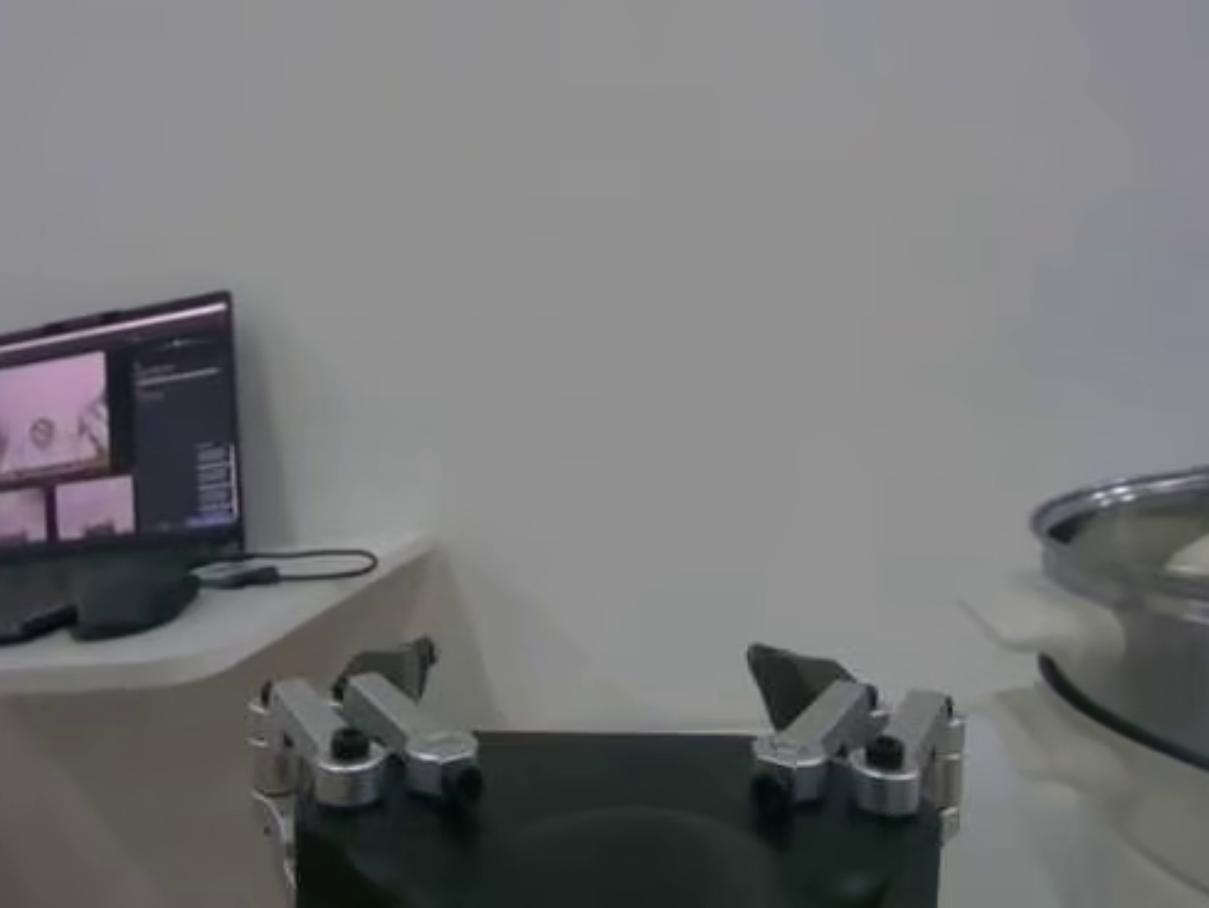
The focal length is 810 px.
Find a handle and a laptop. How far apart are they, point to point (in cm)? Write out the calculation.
Handle: pixel (1035, 620), depth ~ 34.9 cm
Laptop: pixel (97, 472), depth ~ 80.8 cm
Gap in the image plane ~ 67.4 cm
Depth gap = 80.8 - 34.9 = 45.9 cm
Straight-line distance = sqrt(gap in the image plane**2 + depth gap**2) = sqrt(67.4**2 + 45.9**2) = 81.5 cm
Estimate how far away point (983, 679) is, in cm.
67.5
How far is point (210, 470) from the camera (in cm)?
77.9
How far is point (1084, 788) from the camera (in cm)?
34.7
